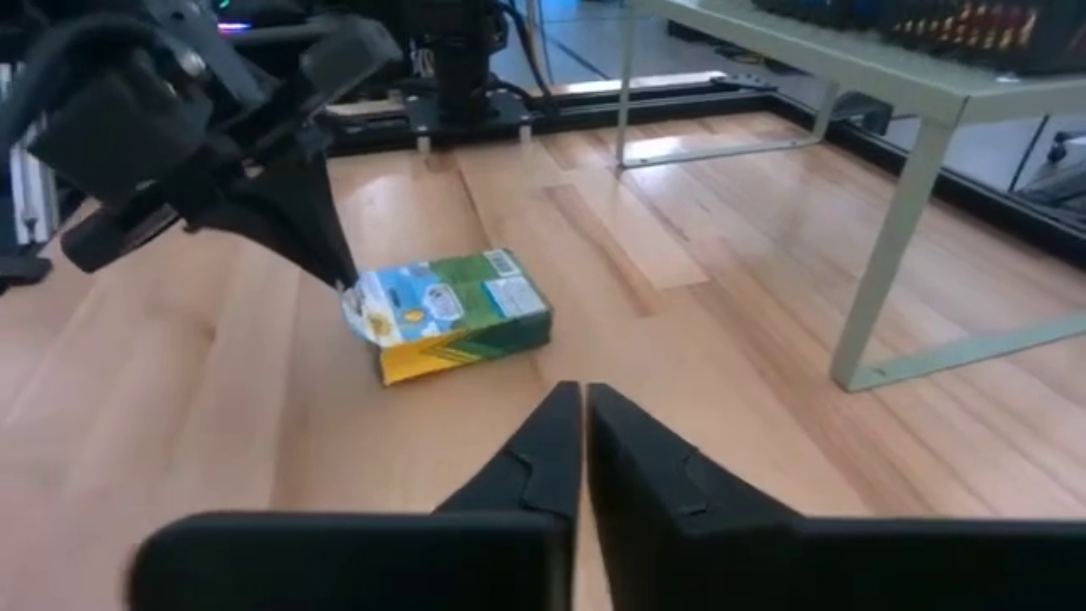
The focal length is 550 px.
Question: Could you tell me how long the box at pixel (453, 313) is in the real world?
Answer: about 10.3 cm

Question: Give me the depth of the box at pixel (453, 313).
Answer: about 30.3 cm

